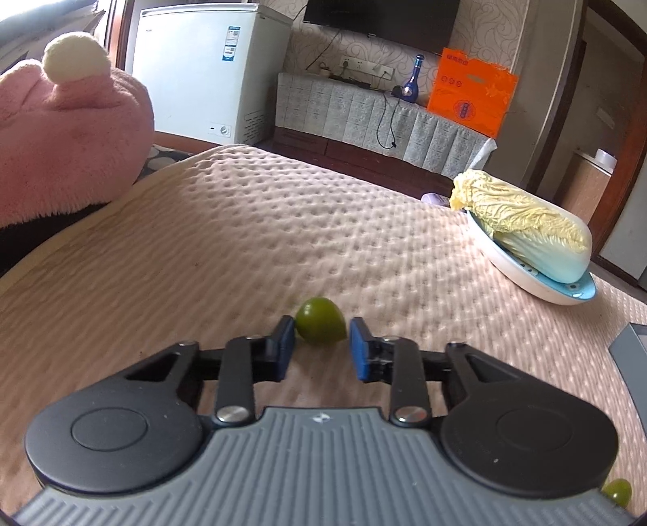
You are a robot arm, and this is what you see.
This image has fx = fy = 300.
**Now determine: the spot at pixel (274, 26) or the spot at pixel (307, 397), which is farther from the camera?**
spot at pixel (274, 26)

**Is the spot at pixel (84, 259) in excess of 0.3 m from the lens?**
No

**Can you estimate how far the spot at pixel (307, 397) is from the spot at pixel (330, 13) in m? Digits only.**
2.06

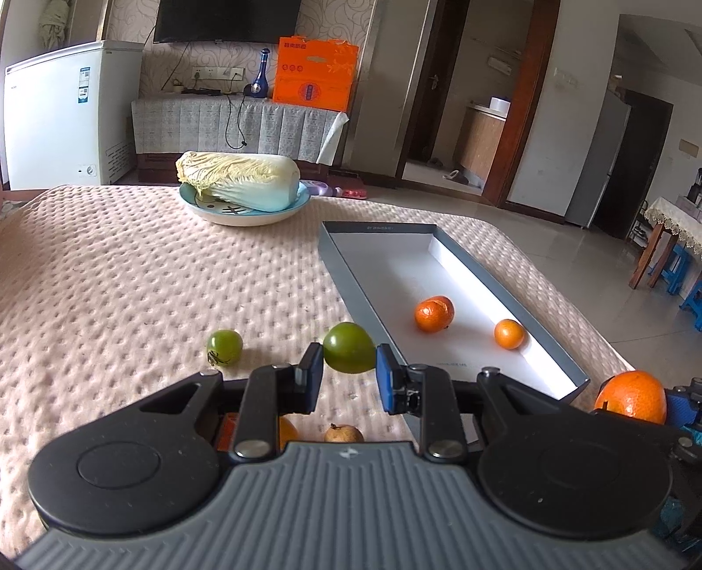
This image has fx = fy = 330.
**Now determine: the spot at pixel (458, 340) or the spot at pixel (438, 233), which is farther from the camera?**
spot at pixel (438, 233)

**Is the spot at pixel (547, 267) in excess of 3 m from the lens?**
No

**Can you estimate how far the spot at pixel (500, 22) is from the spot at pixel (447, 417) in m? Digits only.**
4.10

